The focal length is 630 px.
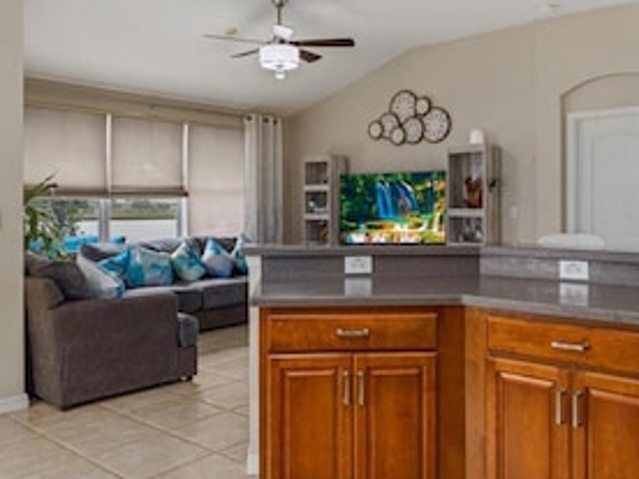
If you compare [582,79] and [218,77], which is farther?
[218,77]

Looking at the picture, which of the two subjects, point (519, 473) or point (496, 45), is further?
point (496, 45)

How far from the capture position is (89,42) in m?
5.72

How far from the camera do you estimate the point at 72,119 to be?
6.69 m

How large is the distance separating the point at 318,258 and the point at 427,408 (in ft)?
2.94

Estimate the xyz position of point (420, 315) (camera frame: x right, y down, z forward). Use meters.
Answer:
(0.38, 0.28, 2.34)

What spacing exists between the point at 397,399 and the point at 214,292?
391cm

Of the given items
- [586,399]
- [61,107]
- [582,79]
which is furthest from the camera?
[61,107]

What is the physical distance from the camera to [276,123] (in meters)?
8.12

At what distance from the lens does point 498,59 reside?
20.9 ft

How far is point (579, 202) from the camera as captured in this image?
5.74 meters

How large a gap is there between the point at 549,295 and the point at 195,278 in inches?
182

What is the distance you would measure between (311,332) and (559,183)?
4.19 m

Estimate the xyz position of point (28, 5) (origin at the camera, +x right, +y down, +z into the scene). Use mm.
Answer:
(-2260, -1839, 4920)

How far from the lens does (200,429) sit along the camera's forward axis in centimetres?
351

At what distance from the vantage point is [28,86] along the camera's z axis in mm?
6284

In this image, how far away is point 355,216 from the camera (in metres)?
7.47

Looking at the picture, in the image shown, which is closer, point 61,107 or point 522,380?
point 522,380

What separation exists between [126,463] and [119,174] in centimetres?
458

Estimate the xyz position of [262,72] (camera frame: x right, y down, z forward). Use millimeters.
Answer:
(-622, -1884, 6981)

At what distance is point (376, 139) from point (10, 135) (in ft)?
14.9

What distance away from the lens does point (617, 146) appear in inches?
214

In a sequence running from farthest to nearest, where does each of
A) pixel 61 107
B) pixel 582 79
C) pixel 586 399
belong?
pixel 61 107 → pixel 582 79 → pixel 586 399
